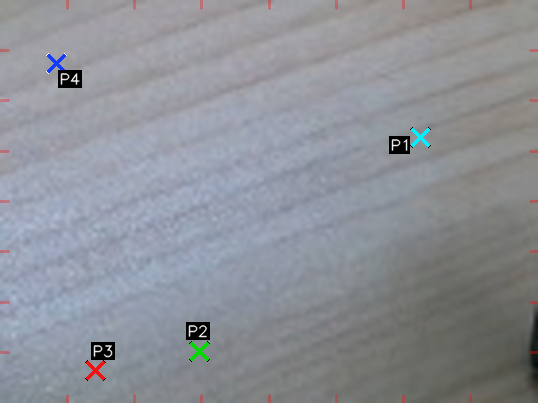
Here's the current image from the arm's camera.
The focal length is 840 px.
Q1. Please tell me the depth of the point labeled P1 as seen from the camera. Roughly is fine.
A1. 122 millimeters

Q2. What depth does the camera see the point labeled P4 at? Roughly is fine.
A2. 119 millimeters

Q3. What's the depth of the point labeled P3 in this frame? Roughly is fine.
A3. 100 millimeters

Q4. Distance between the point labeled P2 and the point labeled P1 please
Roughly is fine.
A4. 44 millimeters

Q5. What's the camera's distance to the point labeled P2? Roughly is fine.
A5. 104 millimeters

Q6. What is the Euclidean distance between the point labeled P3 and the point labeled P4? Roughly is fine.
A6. 46 millimeters

